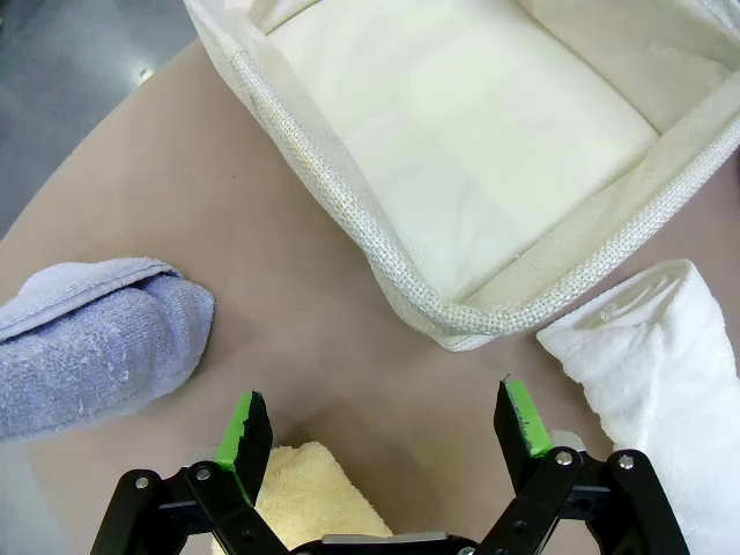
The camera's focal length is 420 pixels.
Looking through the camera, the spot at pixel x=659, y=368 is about fifteen centimetres away.
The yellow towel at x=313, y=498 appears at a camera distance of nineteen centimetres.
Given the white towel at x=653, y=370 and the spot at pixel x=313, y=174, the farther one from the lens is the white towel at x=653, y=370.
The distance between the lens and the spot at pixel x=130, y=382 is seventeen centimetres.
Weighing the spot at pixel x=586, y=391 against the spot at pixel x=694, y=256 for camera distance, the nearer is the spot at pixel x=586, y=391.
